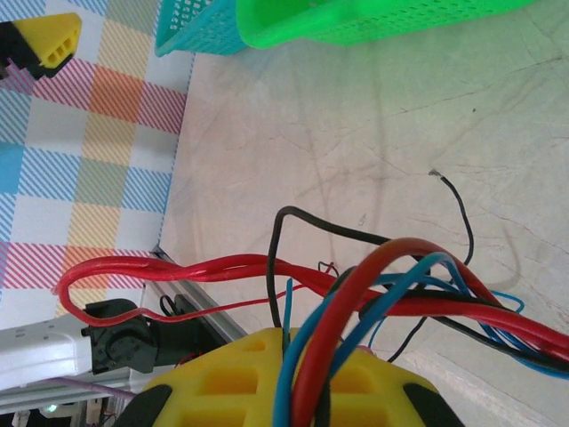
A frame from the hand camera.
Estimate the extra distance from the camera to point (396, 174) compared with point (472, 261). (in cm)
Point (396, 174) is farther by 5.3cm.
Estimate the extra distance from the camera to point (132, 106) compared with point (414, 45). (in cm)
Point (132, 106) is farther by 42.7cm.
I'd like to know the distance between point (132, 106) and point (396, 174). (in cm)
My estimate is 60.5cm.
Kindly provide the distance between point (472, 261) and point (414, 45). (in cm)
approx 16.9cm
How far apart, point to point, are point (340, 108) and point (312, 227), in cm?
Close to 11.5cm.
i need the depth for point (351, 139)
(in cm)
I'd say 31.1cm.
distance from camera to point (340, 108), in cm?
Depth: 32.8cm.
